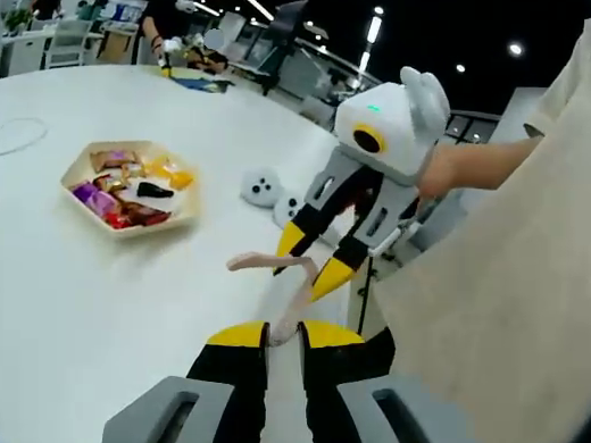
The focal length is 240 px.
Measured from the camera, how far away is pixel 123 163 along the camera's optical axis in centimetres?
29.2

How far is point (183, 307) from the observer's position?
0.708 ft

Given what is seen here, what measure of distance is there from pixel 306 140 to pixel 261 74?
1000 mm

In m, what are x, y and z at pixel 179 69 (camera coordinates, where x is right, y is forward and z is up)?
(-0.647, 1.045, 0.851)

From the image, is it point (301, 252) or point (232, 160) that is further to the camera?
point (232, 160)

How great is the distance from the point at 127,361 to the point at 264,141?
69.1 centimetres

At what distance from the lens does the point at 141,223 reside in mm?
207

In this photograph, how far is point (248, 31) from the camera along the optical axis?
399.5cm

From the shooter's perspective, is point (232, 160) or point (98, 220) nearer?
point (98, 220)

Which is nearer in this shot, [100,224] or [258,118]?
[100,224]

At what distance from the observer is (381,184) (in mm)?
194

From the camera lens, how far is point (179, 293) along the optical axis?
0.735ft

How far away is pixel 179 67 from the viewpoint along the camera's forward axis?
1.112m

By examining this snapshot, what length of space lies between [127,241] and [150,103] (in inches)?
20.42

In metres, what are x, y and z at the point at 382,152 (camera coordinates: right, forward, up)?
(0.062, 0.157, 0.047)

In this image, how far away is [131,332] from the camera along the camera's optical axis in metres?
0.163

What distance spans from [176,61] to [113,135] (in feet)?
3.727

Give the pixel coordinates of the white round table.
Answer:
(49, 304)
